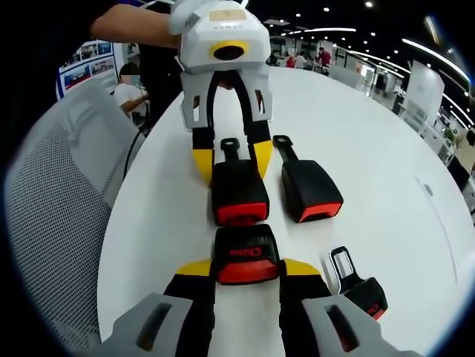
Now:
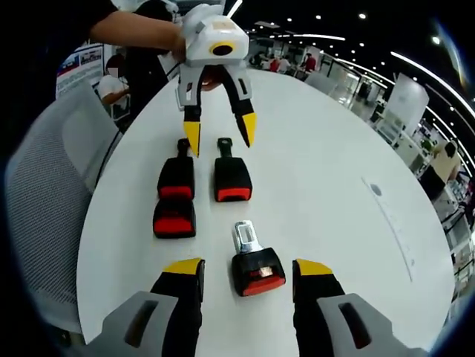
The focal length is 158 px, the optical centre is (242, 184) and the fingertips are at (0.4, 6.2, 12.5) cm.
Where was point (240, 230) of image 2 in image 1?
[337, 259]
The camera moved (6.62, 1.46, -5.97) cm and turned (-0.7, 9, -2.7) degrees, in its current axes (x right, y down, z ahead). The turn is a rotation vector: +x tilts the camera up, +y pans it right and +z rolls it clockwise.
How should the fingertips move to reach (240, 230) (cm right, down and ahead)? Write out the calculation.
In image 1: (337, 259)
Lens distortion: too large to triangulate
Depth ≈ 18.7 cm
Right of the camera ≈ -0.3 cm
Down from the camera ≈ 5.6 cm
Offset = (right, down, depth) − fingertips = (-0.3, 5.6, 18.7) − (0.4, 6.2, 12.5) = (-0.7, -0.6, 6.2) cm
Would the fingertips close on that exact spot? no
